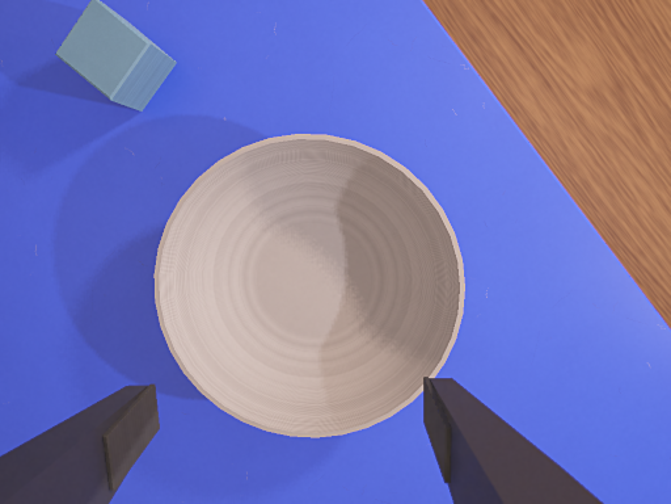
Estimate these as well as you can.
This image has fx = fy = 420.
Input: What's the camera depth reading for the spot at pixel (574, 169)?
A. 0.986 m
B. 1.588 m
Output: A.
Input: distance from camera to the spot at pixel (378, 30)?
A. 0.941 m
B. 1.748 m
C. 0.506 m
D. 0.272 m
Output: D.
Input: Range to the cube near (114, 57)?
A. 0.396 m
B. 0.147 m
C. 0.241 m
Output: C.
